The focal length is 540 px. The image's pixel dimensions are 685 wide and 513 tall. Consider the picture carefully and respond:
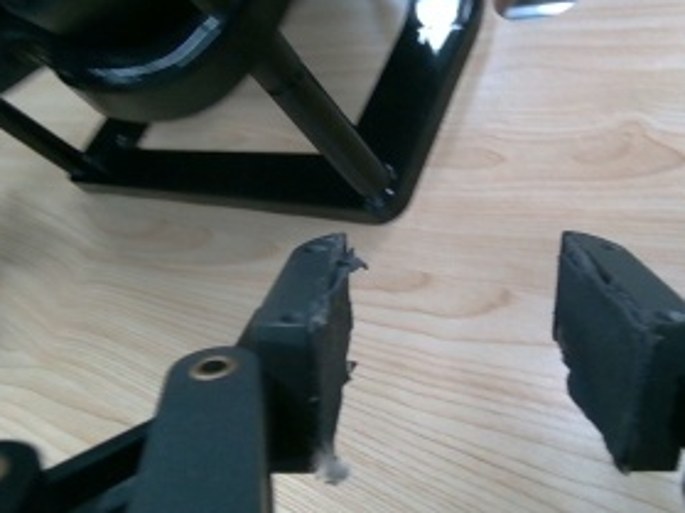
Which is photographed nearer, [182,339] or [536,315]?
[536,315]

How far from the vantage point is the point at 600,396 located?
0.260 ft

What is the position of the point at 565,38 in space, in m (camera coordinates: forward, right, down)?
(0.224, 0.099, -0.097)

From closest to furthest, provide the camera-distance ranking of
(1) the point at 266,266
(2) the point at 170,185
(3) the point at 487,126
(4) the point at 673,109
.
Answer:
(4) the point at 673,109 → (3) the point at 487,126 → (1) the point at 266,266 → (2) the point at 170,185

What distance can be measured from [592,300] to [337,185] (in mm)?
169

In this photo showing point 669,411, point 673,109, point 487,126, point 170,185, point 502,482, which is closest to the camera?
point 669,411

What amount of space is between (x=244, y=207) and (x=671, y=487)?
0.729 feet

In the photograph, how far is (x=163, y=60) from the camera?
0.540 feet

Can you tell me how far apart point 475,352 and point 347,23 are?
0.229 metres

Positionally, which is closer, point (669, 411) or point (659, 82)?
point (669, 411)

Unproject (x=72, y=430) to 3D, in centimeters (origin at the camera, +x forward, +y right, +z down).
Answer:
(27.3, -12.7, 8.3)

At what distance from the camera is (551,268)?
0.178 metres

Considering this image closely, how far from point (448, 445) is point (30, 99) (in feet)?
1.763

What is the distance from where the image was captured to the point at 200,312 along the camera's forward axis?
0.265 meters

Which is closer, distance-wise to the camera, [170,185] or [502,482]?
[502,482]

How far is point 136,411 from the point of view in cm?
25.6

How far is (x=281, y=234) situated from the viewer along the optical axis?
26.1cm

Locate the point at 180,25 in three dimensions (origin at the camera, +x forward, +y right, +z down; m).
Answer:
(0.164, -0.047, -0.069)

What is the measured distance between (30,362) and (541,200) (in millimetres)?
290

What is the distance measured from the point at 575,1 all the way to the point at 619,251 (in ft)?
0.641

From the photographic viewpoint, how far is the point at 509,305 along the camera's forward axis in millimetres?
180

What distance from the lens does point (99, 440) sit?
260 millimetres

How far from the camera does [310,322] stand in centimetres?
7.5
